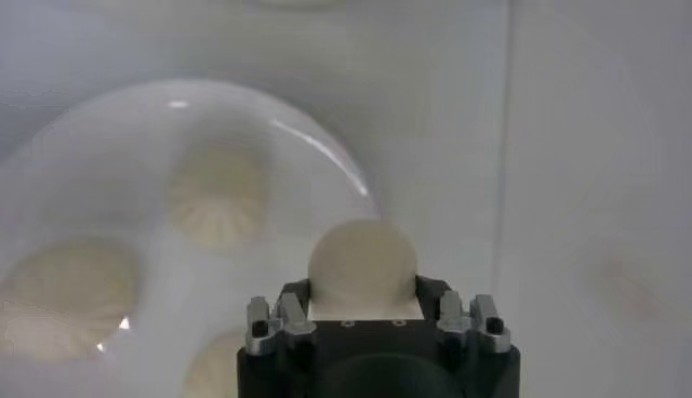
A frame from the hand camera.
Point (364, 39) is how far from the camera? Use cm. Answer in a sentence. The camera sees point (364, 39) at a depth of 36.2 centimetres.
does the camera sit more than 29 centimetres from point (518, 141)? yep
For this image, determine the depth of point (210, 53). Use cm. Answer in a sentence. As far as I can tell, point (210, 53) is 30.9 centimetres from the camera.
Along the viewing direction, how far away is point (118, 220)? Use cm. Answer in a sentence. From the lens, point (118, 220) is about 27.8 centimetres away.
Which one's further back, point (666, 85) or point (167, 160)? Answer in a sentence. Of the two, point (666, 85) and point (167, 160), the farther is point (666, 85).
